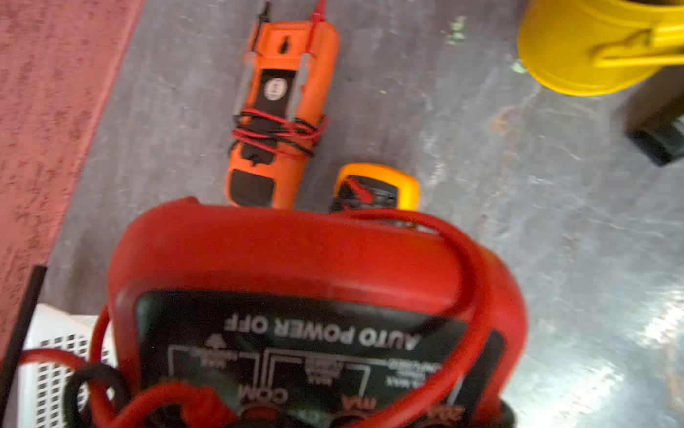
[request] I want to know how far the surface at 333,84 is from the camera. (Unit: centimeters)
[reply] ~32.8 centimeters
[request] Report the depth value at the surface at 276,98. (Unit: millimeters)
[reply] ~300 millimeters
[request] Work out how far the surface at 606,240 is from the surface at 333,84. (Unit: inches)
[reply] ~9.6 inches
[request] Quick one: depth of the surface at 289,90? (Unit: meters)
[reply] ~0.297 meters
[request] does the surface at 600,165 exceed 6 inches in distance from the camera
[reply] yep
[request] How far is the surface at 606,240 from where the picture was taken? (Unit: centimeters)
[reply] ~26.2 centimeters
